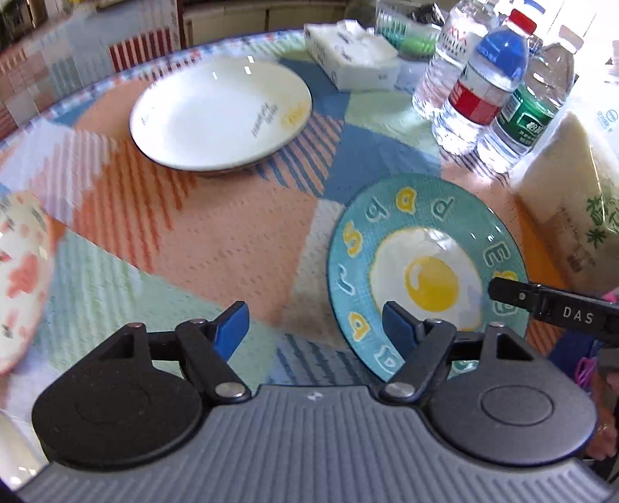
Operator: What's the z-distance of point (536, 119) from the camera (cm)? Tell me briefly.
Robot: In camera coordinates, point (536, 119) has a depth of 23.8 cm.
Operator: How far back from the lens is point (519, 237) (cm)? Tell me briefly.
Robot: Point (519, 237) is at a depth of 28.4 cm.
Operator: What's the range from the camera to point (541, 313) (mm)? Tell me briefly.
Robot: The range from the camera to point (541, 313) is 143 mm.
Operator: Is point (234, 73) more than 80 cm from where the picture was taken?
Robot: no
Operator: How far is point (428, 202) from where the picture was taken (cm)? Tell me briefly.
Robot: The distance between the lens and point (428, 202) is 26.5 cm.
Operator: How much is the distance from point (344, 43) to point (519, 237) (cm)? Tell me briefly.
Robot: The distance from point (344, 43) to point (519, 237) is 34.4 cm.
